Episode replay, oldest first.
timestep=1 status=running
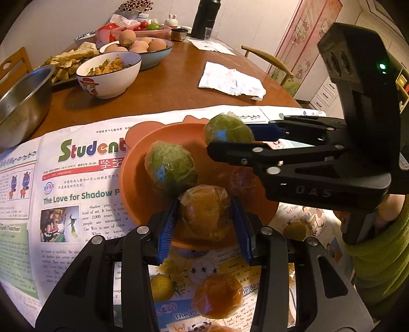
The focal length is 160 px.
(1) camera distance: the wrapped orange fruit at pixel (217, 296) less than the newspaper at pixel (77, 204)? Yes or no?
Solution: Yes
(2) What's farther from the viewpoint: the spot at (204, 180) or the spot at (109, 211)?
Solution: The spot at (204, 180) is further.
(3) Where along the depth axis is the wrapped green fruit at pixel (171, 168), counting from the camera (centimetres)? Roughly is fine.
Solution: The camera is 12 centimetres from the wrapped green fruit at pixel (171, 168).
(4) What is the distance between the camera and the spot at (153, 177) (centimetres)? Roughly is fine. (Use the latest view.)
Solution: Around 12 centimetres.
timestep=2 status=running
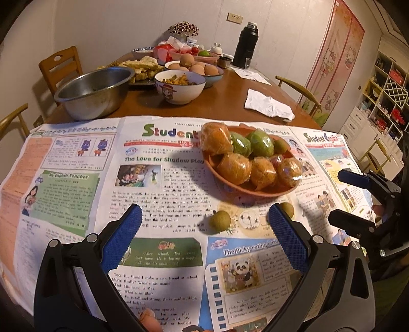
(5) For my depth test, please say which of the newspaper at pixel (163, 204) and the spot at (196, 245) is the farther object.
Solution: The farther one is the newspaper at pixel (163, 204).
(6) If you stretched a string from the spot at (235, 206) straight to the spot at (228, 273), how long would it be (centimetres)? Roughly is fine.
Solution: Best guess: 8 centimetres.
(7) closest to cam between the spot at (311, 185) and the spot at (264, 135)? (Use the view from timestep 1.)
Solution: The spot at (311, 185) sits closer.
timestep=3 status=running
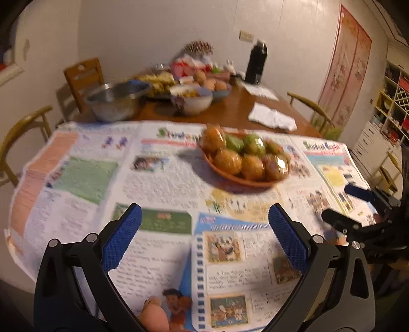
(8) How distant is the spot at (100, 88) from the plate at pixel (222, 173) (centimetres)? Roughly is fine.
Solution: I get 41 centimetres.
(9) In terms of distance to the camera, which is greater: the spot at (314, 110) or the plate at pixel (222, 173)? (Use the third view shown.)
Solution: I think the spot at (314, 110).
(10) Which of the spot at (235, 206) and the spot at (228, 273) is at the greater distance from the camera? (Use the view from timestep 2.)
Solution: The spot at (235, 206) is further.
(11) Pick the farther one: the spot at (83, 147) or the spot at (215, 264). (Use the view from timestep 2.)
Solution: The farther one is the spot at (83, 147).
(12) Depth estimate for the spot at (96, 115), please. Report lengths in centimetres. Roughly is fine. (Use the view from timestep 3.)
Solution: Around 30 centimetres.
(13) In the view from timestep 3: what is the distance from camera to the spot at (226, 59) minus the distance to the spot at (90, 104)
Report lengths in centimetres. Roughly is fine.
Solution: by 76 centimetres
